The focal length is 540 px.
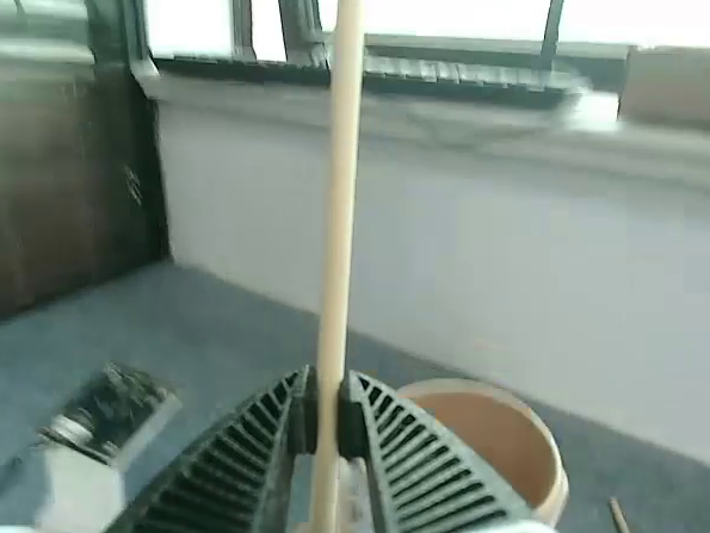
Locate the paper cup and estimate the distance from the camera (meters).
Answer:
[501,437], 0.240 meters

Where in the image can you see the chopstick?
[339,167]

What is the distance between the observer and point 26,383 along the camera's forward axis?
1.705 ft

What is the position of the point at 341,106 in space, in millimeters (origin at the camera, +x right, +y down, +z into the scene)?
(-3, -32, 109)

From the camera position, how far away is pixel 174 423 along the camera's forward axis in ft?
1.543

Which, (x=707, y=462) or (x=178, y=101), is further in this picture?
(x=178, y=101)

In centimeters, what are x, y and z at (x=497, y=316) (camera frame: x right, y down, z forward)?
(13.7, 4.8, 51.3)

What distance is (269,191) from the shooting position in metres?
0.643

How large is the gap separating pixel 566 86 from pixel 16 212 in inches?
23.12

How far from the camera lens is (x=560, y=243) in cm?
45.5

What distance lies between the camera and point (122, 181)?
71.0 centimetres

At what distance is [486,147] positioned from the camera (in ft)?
1.506

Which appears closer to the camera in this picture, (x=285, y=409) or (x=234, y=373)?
(x=285, y=409)

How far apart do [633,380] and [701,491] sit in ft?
0.313

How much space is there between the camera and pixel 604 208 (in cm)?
42.5

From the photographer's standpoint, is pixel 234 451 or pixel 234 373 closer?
pixel 234 451

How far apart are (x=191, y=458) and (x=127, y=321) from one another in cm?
58.4

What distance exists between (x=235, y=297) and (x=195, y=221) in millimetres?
136

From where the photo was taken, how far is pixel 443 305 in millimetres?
547
